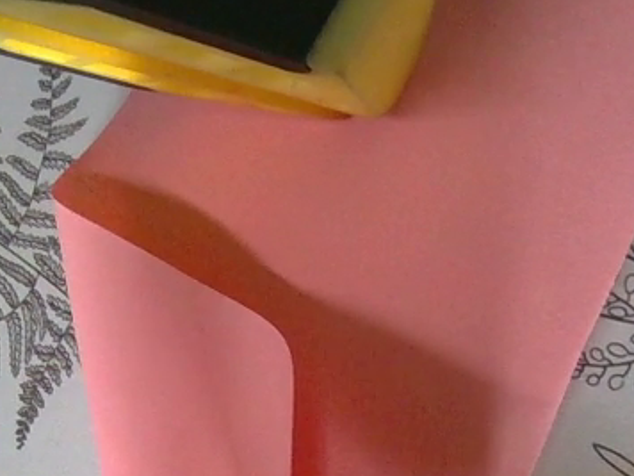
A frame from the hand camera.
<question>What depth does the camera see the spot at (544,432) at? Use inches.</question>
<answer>3.7 inches</answer>
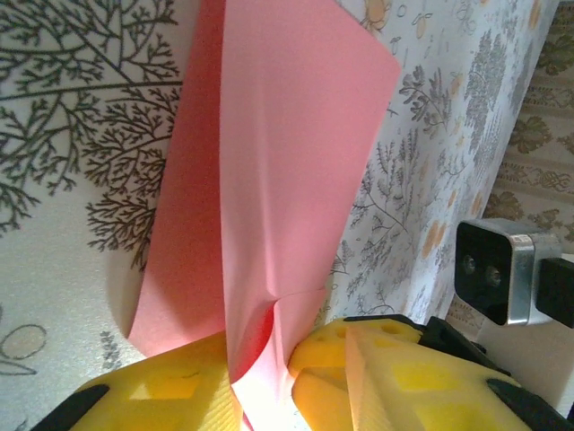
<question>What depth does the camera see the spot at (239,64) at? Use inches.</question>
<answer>3.4 inches</answer>
